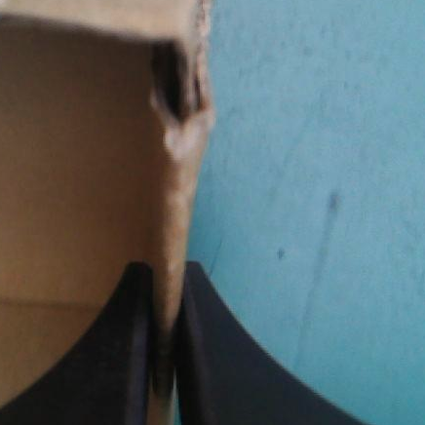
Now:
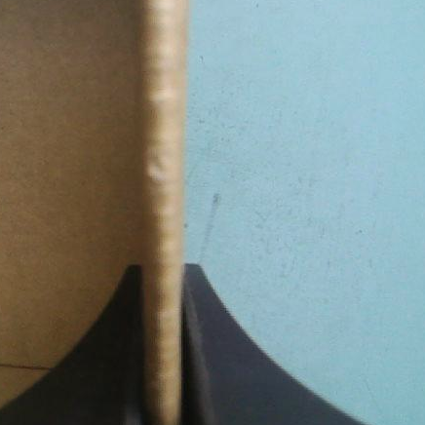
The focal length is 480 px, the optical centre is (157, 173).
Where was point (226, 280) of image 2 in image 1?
[362, 312]
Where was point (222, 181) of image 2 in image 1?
[363, 132]
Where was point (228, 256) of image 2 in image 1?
[367, 272]
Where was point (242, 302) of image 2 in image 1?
[388, 348]
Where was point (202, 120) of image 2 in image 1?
[327, 6]
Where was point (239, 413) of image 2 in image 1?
on the gripper
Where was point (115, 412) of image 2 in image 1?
on the gripper
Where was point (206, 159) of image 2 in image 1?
[332, 89]
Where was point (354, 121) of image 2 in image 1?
out of view
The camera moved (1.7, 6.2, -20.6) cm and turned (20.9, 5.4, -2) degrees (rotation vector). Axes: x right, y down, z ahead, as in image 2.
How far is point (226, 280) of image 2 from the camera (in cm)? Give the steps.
Same point in image 1: (362, 312)
Lens distortion: small
Without the rotation = (362, 312) rotated by (-20.9, -5.4, 2) degrees = (336, 533)
Parallax in y = 533 − 280 = 253 px
Pixels from centre = 533 − 173 = 360 px
Depth = (focal length × move down − pixels from centre × move ahead) ÷ parallax = (480 × 6.2 − 360 × (-20.6)) ÷ 253 = (2976 − (-7416)) ÷ 253 = 10392 ÷ 253 = 41.1 cm
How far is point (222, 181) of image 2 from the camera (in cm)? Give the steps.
Same point in image 1: (363, 132)
Lens distortion: small
Without the rotation = (363, 132) rotated by (-20.9, -5.4, 2) degrees = (316, 316)
Parallax in y = 316 − 181 = 135 px
Pixels from centre = 316 − 173 = 143 px
Depth = (focal length × move down − pixels from centre × move ahead) ÷ parallax = (480 × 6.2 − 143 × (-20.6)) ÷ 135 = (2976 − (-2945.8)) ÷ 135 = 5921.8 ÷ 135 = 43.9 cm
